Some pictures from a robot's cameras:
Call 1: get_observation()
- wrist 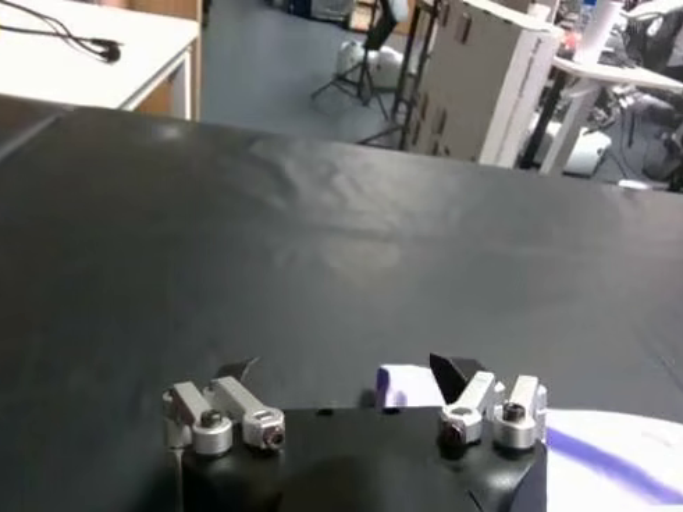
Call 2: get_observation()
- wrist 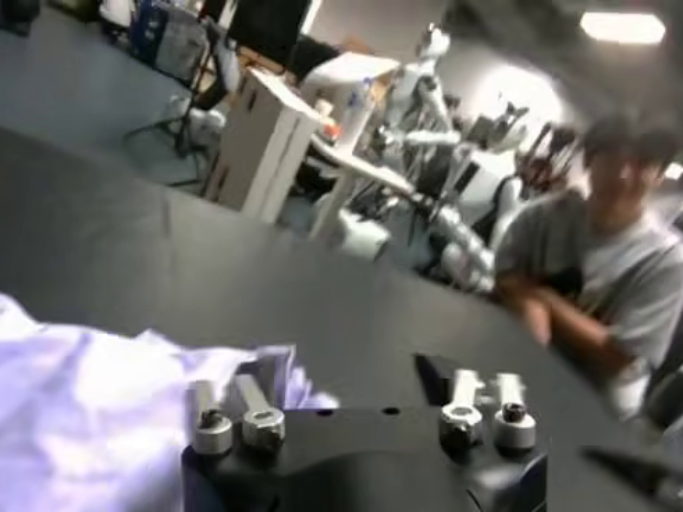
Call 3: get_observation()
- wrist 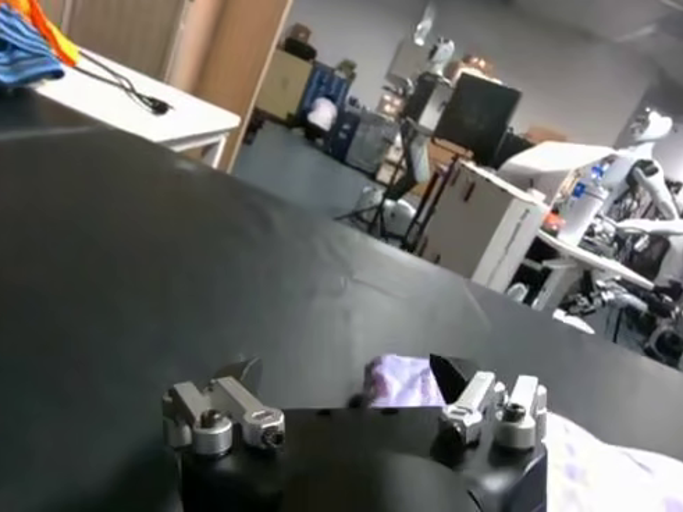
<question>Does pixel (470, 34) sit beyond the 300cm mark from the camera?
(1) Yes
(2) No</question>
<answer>(1) Yes</answer>
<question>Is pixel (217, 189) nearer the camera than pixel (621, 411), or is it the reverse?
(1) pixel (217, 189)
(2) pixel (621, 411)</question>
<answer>(2) pixel (621, 411)</answer>
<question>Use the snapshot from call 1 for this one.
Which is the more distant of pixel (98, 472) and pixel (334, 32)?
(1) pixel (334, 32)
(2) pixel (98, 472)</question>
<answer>(1) pixel (334, 32)</answer>
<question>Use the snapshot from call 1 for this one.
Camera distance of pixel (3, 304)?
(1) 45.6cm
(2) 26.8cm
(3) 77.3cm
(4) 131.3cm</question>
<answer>(2) 26.8cm</answer>
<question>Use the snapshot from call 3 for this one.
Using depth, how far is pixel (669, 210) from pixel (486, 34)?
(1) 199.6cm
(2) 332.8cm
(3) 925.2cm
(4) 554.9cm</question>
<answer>(4) 554.9cm</answer>
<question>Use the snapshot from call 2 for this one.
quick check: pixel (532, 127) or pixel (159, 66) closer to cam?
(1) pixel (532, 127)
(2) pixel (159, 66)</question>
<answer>(1) pixel (532, 127)</answer>
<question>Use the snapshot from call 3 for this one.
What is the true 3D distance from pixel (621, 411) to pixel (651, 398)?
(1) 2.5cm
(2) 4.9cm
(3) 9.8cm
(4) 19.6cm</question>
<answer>(3) 9.8cm</answer>
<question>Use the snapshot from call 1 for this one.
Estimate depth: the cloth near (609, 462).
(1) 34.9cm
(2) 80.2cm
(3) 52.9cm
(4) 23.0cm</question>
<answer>(4) 23.0cm</answer>
